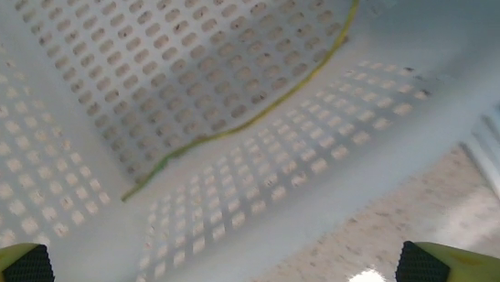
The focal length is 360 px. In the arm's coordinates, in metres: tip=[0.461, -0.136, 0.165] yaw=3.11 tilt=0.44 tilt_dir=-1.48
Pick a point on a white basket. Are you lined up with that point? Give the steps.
White basket: pixel (100, 35)
Spot straight below the gripper: (231, 198)
Offset right in the picture ≈ -0.088 m
Offset up in the picture ≈ 0.093 m
Picture right, in the arm's axes = (cos(yaw), sin(yaw)) = (cos(3.11), sin(3.11)) = (-1.000, 0.032)
Picture up, in the arm's axes = (-sin(yaw), cos(yaw)) = (-0.032, -1.000)
Move = offset right * picture right + offset up * picture up = -0.088 * (-1.000, 0.032) + 0.093 * (-0.032, -1.000) = (0.085, -0.096) m
New position = tip + move = (0.461, -0.136) + (0.085, -0.096) = (0.546, -0.232) m
Length of the move = sqrt(0.085^2 + (-0.096)^2) = 0.128 m
Lined up (within 0.02 m)? 0.128 >= 0.02, so no
